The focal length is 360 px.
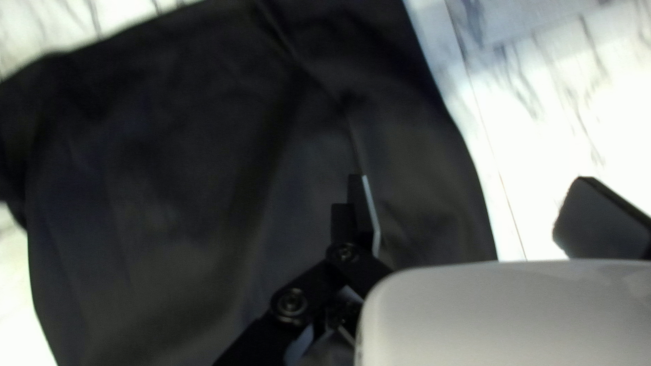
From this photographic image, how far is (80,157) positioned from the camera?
0.22 metres

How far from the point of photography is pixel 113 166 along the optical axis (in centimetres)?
22.4

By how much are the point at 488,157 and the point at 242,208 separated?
18.9 centimetres

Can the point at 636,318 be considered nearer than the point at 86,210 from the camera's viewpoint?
Yes

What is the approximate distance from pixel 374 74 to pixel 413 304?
0.20 m

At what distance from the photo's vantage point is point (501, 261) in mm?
281

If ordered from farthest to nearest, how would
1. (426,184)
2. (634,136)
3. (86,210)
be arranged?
(634,136)
(426,184)
(86,210)

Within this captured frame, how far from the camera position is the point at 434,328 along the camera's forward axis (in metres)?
0.07

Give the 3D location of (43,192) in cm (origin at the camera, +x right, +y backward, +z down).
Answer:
(-16.3, -21.4, 0.6)

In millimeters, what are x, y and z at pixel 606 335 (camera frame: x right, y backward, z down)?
(50, -62, 26)

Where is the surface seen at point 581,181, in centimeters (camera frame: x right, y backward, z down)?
(10.0, -13.6, -0.1)

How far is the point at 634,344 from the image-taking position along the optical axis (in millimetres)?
61

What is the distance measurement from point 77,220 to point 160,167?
5.8 centimetres

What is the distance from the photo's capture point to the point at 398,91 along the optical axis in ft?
0.83

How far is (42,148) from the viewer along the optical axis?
0.21m

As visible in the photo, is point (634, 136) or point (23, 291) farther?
point (634, 136)

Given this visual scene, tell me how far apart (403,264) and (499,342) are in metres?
0.20

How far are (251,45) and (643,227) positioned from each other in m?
0.22

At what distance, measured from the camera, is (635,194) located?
29.5cm

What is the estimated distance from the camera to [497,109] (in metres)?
0.27

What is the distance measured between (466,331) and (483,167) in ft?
0.78

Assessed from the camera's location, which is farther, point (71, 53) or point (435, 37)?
point (435, 37)

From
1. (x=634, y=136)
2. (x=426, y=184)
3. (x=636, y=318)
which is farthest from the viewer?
(x=634, y=136)
